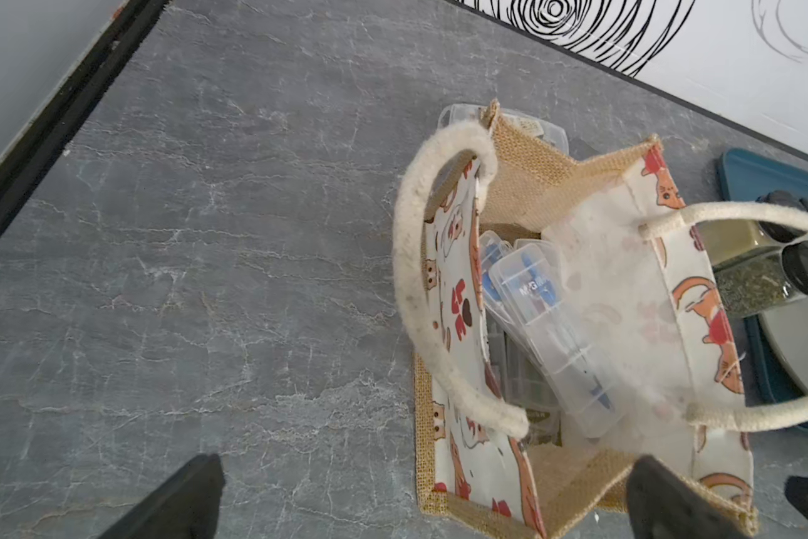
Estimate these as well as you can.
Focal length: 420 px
the bag at pixel (601, 205) left-right relation to gripper:
Right
the bag at pixel (601, 205) offset from the jaw tips along pointing direction:
236 millimeters
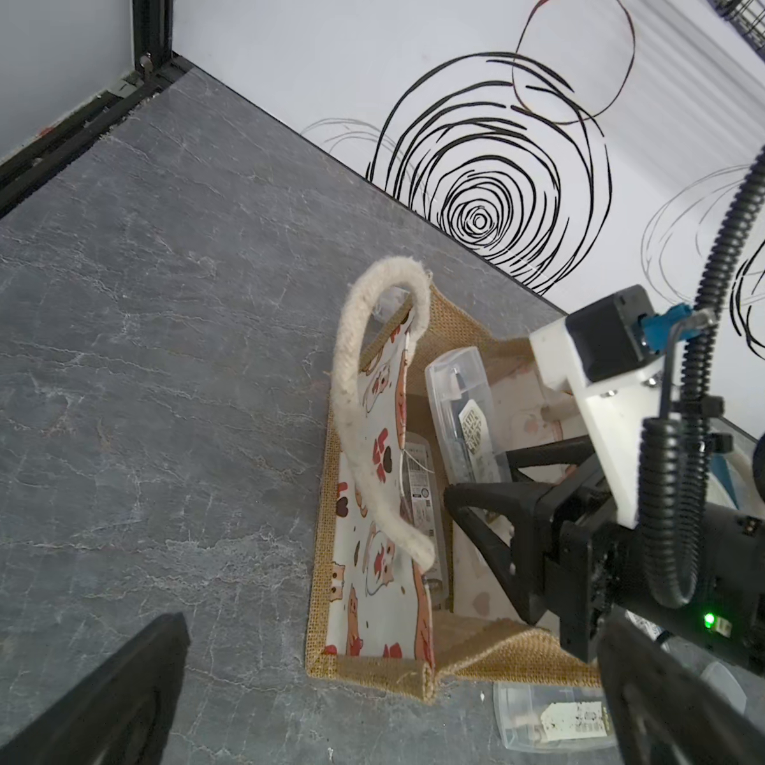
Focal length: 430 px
the canvas bag at pixel (479, 649) left-right relation to gripper:
Right
the canvas bag at pixel (479, 649) offset from the jaw tips along pointing direction:
59 millimeters
